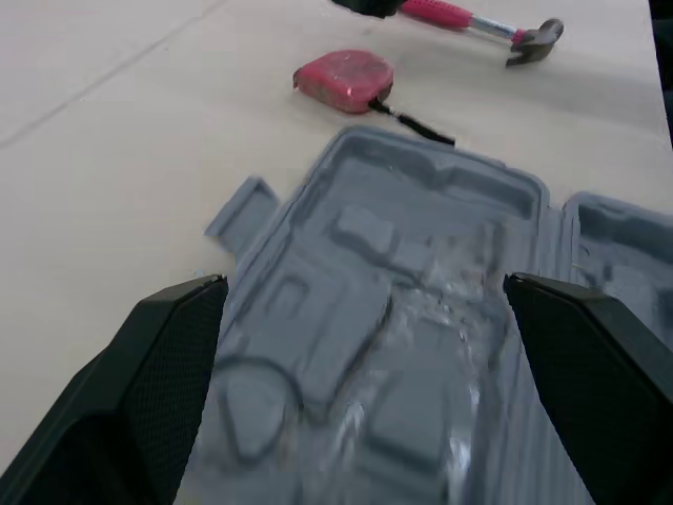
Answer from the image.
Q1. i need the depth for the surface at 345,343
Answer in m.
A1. The camera is 0.184 meters from the surface at 345,343.

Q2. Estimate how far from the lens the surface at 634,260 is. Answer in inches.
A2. Around 8.6 inches.

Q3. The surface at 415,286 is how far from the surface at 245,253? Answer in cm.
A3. That's roughly 8.4 centimeters.

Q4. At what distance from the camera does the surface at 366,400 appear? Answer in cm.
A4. It's 16.9 centimeters away.

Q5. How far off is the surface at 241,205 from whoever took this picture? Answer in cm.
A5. The camera is 19.0 centimeters from the surface at 241,205.

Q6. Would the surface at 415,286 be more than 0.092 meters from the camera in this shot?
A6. Yep

